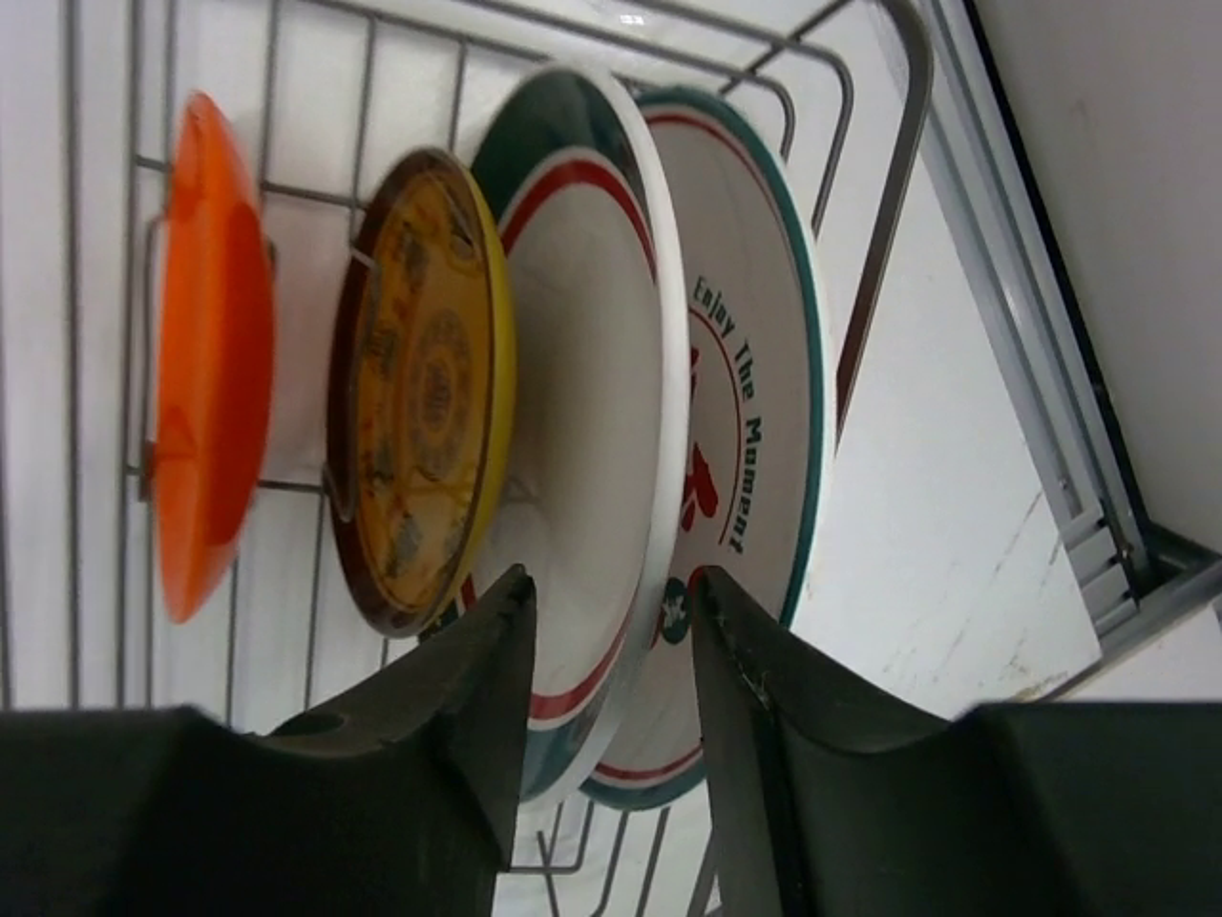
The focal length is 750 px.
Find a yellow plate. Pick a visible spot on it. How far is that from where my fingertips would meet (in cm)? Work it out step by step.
Where the fingertips would meet: at (610, 582), depth ≈ 14.9 cm
Yellow plate: at (422, 383), depth ≈ 24.0 cm
Ahead = object depth - fingertip depth = 24.0 - 14.9 = 9.1 cm
Right of the fingertips ≈ -6.1 cm
Down from the fingertips ≈ -4.9 cm
Total distance = √(ahead² + right² + down²) = √(9.1² + (-6.1)² + (-4.9)²) = 12.0 cm
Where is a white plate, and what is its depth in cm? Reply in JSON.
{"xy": [566, 167], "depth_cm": 18.4}
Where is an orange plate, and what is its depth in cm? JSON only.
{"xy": [218, 325], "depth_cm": 16.6}
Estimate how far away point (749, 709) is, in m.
0.083
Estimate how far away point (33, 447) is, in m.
0.283
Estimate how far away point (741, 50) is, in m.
0.296
